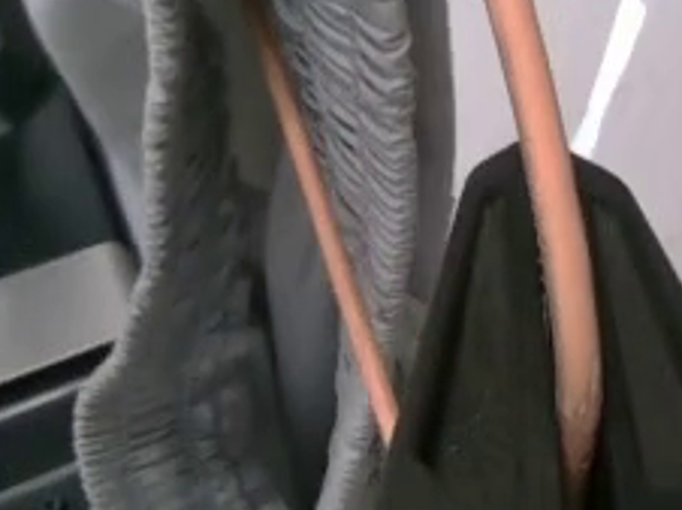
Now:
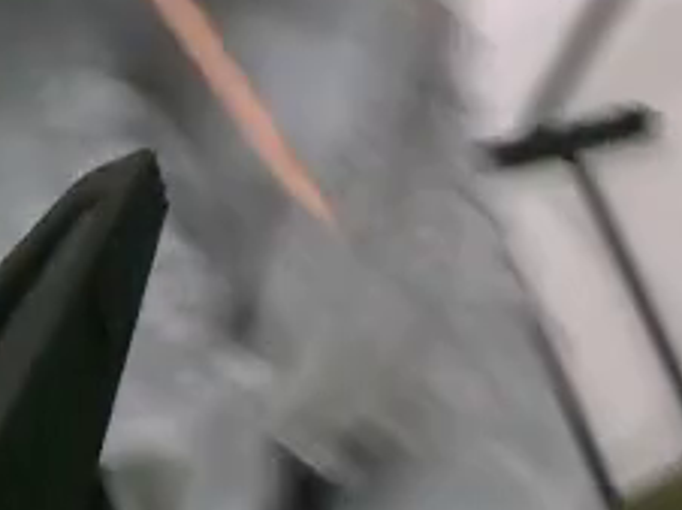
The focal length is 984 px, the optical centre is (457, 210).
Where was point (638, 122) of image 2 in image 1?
out of view
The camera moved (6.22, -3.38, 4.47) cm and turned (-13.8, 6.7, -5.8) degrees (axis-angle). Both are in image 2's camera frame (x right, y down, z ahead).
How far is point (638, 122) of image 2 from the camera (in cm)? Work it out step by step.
Same point in image 1: out of view, so can't triangulate
Depth by eye ≈ 132.9 cm
